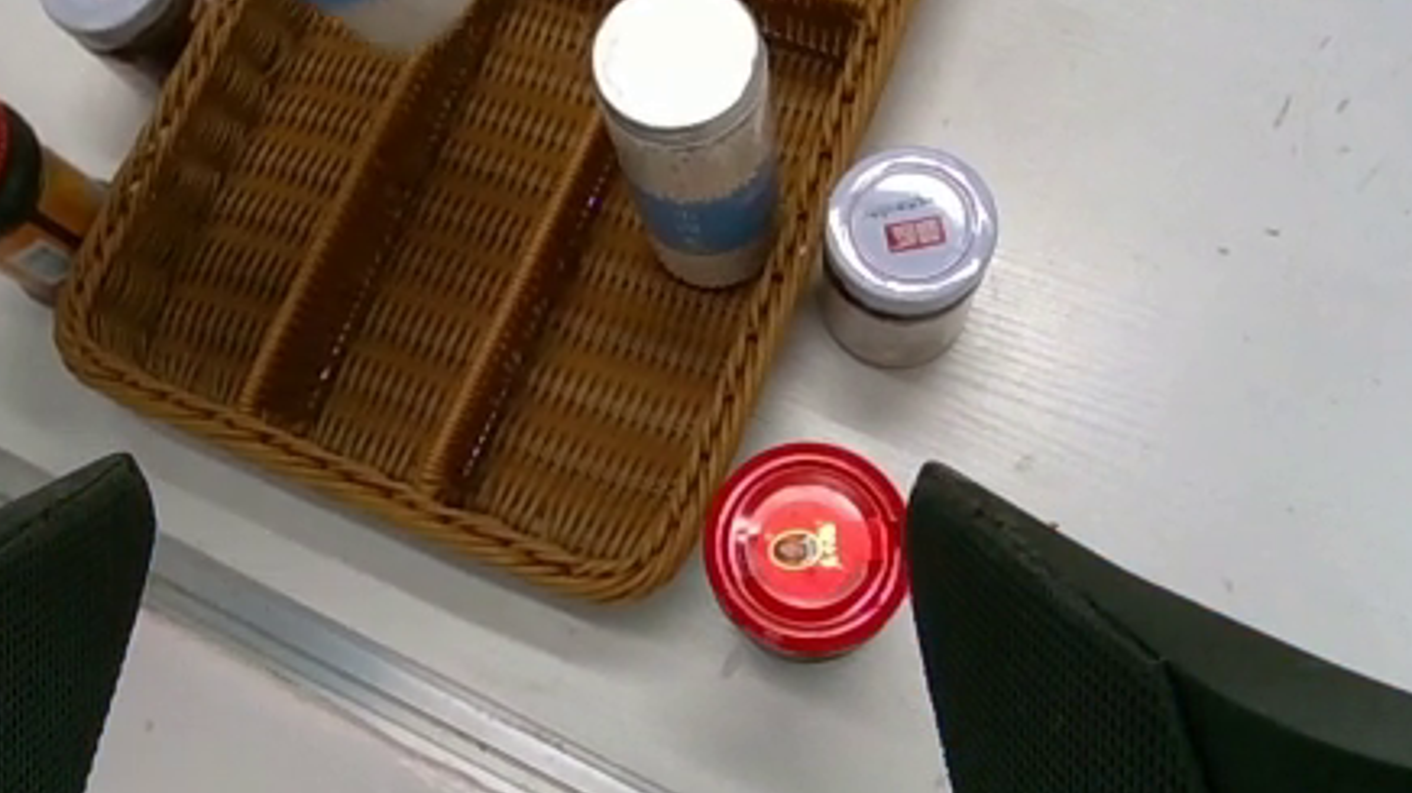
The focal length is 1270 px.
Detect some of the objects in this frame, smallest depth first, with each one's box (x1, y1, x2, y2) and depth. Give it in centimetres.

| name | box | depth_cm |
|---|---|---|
| red lid jar | [703, 443, 907, 660] | 39.5 |
| silver lid jar | [823, 149, 997, 369] | 45.8 |

